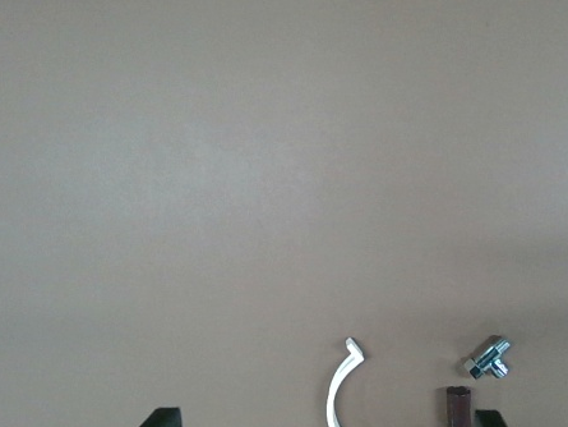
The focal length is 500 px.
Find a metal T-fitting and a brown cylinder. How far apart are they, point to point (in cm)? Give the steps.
Metal T-fitting: at (489, 361), depth: about 58.7 cm
Brown cylinder: at (458, 395), depth: about 58.4 cm
Offset across the image: about 5.5 cm
Depth offset = 58.7 - 58.4 = 0.3 cm
Total distance = sqrt(offset across the image^2 + depth offset^2) = sqrt(5.5^2 + 0.3^2) = 5.5 cm
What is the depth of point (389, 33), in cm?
57.4
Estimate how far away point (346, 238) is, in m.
0.595
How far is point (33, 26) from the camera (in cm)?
58.0
